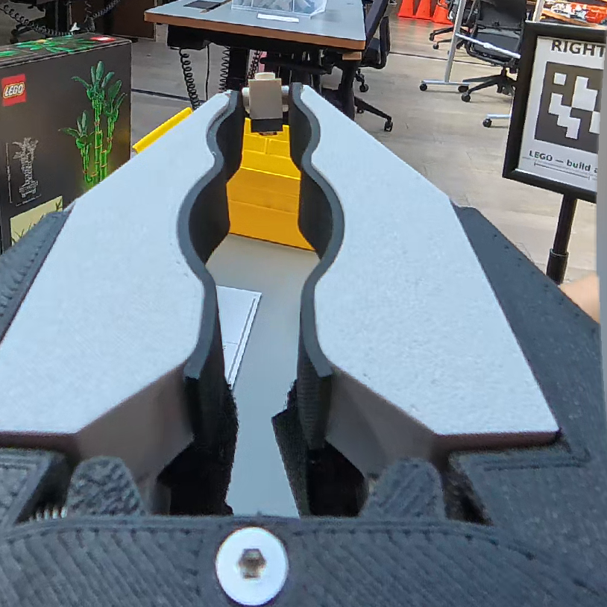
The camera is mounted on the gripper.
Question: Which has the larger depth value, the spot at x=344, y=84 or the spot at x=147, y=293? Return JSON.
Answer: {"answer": "spot at x=344, y=84"}

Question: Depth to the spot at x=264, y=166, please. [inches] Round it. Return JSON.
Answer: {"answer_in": 37}

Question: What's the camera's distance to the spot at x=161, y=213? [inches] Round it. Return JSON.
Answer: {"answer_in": 4}

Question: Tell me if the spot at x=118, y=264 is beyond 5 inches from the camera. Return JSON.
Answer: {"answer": false}

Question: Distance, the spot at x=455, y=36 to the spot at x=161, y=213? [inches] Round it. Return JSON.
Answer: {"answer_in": 203}

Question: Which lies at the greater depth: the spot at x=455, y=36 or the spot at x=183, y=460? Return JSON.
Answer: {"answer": "spot at x=455, y=36"}

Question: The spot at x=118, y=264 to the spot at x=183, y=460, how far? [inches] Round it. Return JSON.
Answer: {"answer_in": 17}

